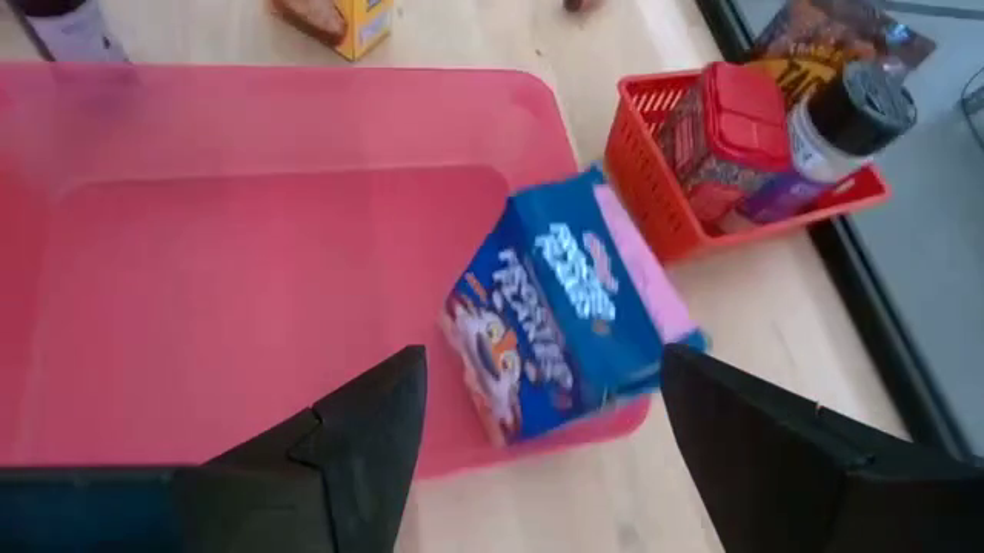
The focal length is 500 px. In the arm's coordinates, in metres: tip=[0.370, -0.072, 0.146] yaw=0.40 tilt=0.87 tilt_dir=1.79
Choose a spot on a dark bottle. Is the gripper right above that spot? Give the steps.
Dark bottle: at (66, 29)
Going straight down, the gripper lands at: (457, 457)
Error right in the picture ≈ -0.191 m
Error up in the picture ≈ 0.168 m
Picture right, in the arm's axes = (cos(yaw), sin(yaw)) = (cos(0.40), sin(0.40)) = (0.921, 0.389)
Picture up, in the arm's axes = (-sin(yaw), cos(yaw)) = (-0.389, 0.921)
Move = error right * picture right + error up * picture up = -0.191 * (0.921, 0.389) + 0.168 * (-0.389, 0.921) = (-0.241, 0.080) m
New position = tip + move = (0.370, -0.072) + (-0.241, 0.080) = (0.129, 0.008) m
Distance to move = sqrt((-0.241)^2 + 0.080^2) = 0.254 m
Lined up (within 0.02 m)? 0.254 >= 0.02, so no
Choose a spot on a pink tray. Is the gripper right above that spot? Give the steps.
Pink tray: at (251, 208)
Going straight down, the gripper lands at: (457, 457)
Error right in the picture ≈ -0.115 m
Error up in the picture ≈ 0.123 m
Picture right, in the arm's axes = (cos(yaw), sin(yaw)) = (cos(0.40), sin(0.40)) = (0.921, 0.389)
Picture up, in the arm's axes = (-sin(yaw), cos(yaw)) = (-0.389, 0.921)
Move = error right * picture right + error up * picture up = -0.115 * (0.921, 0.389) + 0.123 * (-0.389, 0.921) = (-0.154, 0.069) m
New position = tip + move = (0.370, -0.072) + (-0.154, 0.069) = (0.216, -0.003) m
Distance to move = sqrt((-0.154)^2 + 0.069^2) = 0.169 m
Lined up (within 0.02 m)? 0.169 >= 0.02, so no
